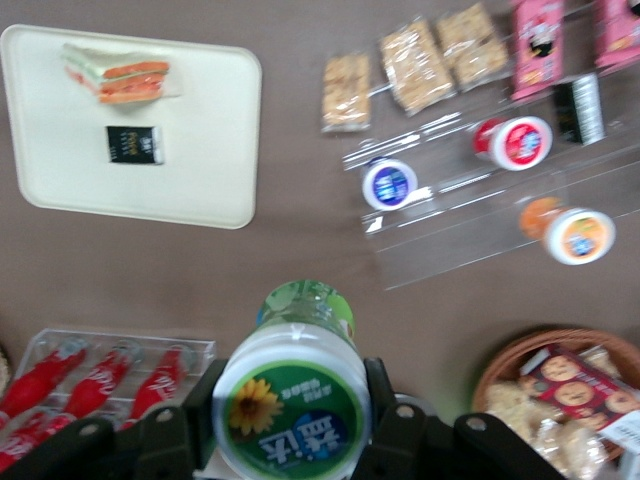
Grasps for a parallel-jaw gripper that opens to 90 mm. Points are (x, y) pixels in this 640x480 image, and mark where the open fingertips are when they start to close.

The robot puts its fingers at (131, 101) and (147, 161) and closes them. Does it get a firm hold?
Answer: No

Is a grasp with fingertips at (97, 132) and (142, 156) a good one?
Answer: No

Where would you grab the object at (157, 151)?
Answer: [[112, 124], [167, 151]]

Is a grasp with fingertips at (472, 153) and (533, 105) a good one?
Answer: Yes

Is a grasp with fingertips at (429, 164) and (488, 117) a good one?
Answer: No

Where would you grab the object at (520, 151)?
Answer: [[502, 175], [519, 107]]

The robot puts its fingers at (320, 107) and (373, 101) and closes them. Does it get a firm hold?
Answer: Yes

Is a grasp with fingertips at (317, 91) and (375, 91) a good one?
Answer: Yes

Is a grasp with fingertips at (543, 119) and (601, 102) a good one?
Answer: Yes

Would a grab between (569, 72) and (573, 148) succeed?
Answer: Yes

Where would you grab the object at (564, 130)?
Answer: [[565, 72], [579, 147]]

